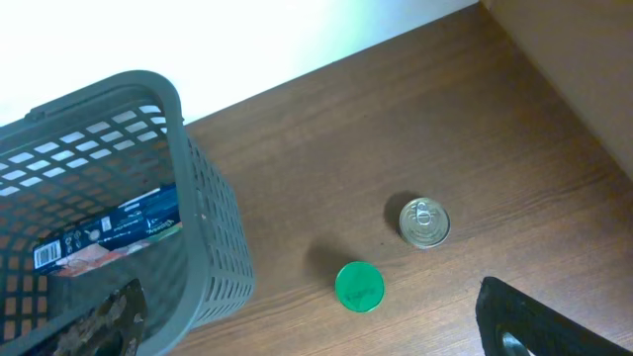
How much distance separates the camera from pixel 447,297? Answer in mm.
478mm.
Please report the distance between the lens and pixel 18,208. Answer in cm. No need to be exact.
48cm.
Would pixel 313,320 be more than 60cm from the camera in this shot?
No.
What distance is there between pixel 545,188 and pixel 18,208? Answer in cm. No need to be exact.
82cm.
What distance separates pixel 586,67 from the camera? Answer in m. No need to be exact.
0.50m.
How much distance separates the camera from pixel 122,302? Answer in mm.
77mm.
